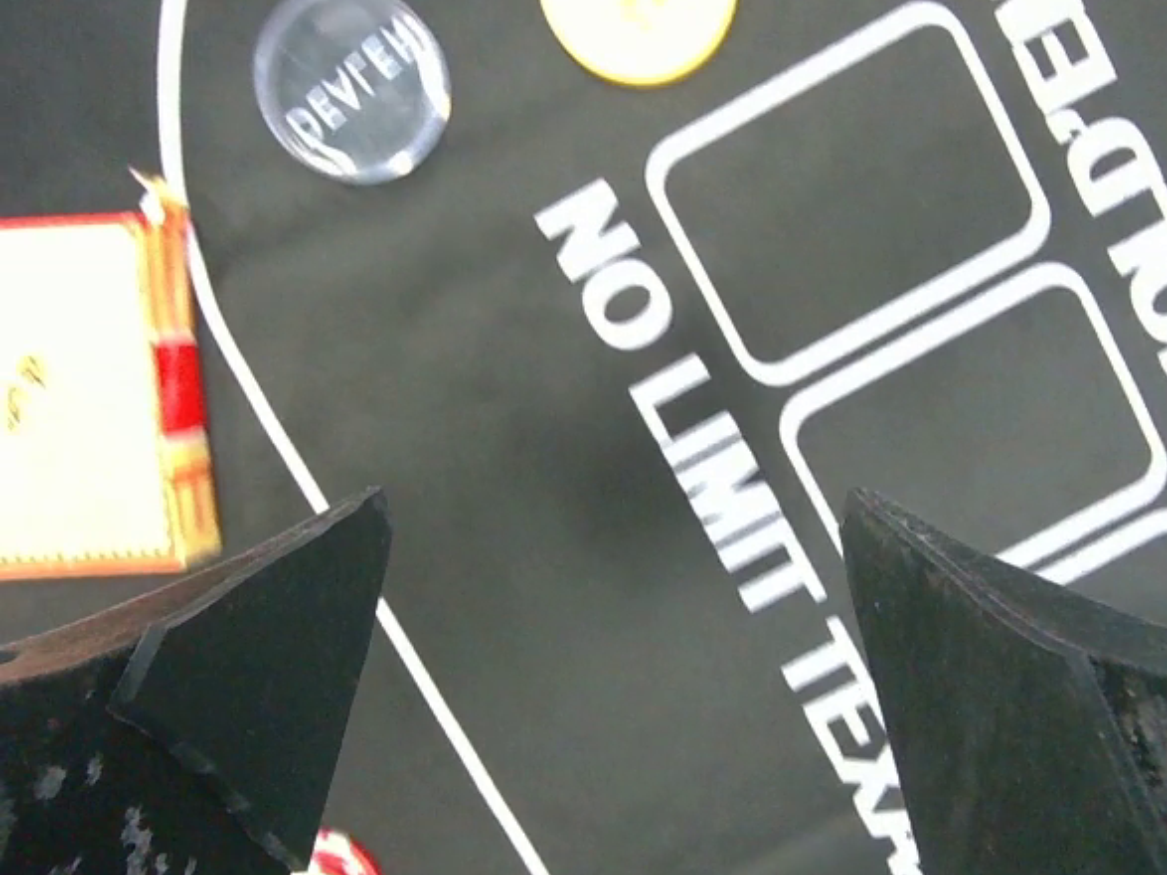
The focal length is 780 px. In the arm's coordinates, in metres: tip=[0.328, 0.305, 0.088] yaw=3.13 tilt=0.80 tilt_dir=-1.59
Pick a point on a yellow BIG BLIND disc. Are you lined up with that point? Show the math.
Yellow BIG BLIND disc: pixel (639, 0)
Where the gripper would land if lowered vertically: (621, 461)
Error right in the image ≈ 0.007 m
Error up in the image ≈ 0.123 m
Image right, in the arm's axes = (cos(yaw), sin(yaw)) = (cos(3.13), sin(3.13)) = (-1.000, 0.012)
Image up, in the arm's axes = (-sin(yaw), cos(yaw)) = (-0.012, -1.000)
Move = error right × image right + error up × image up = 0.007 × (-1.000, 0.012) + 0.123 × (-0.012, -1.000) = (-0.008, -0.123) m
Goal = tip + move = (0.328, 0.305) + (-0.008, -0.123) = (0.320, 0.182) m
Distance to move = √((-0.008)² + (-0.123)²) = 0.123 m
Lined up (within 0.02 m)? 0.123 ≥ 0.02, so no
